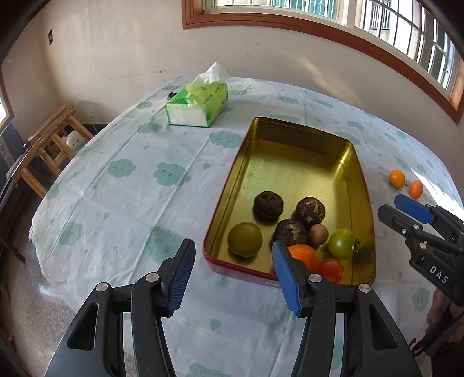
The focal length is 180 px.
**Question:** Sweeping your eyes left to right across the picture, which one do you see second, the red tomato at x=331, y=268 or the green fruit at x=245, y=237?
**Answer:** The red tomato

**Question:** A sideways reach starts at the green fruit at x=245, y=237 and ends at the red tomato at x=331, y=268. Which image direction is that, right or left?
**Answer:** Right

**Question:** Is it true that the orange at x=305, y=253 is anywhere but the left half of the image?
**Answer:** Yes

